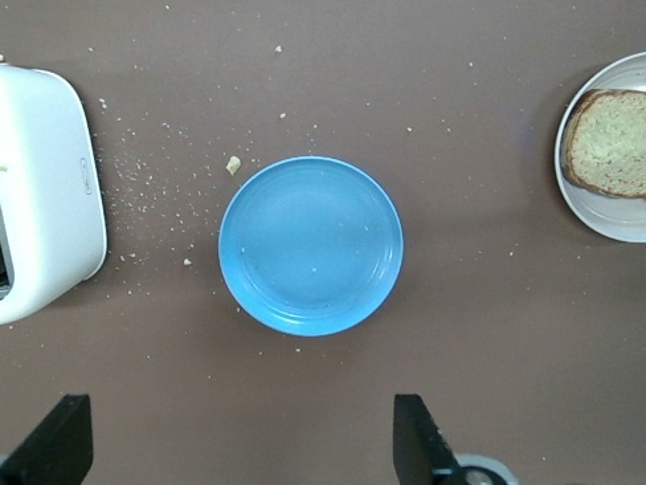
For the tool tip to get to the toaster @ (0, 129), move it 0.208 metres left, 0.105 metres up and 0.246 metres forward.
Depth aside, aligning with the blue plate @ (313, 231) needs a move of 0.049 metres right and 0.005 metres up.
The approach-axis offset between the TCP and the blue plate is 0.402 metres.
